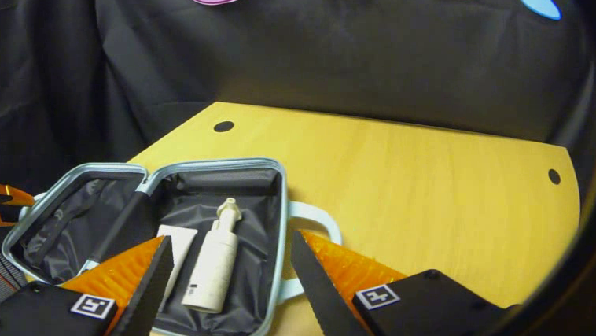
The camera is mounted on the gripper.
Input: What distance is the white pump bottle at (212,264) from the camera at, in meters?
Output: 0.297 m
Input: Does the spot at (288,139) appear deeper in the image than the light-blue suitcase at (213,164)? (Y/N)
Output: Y
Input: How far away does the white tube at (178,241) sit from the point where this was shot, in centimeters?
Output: 35.6 cm
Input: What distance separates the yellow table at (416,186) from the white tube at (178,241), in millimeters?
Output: 427 mm
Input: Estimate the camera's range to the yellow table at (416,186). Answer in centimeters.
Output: 45.2 cm
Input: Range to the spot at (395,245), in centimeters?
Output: 35.8 cm
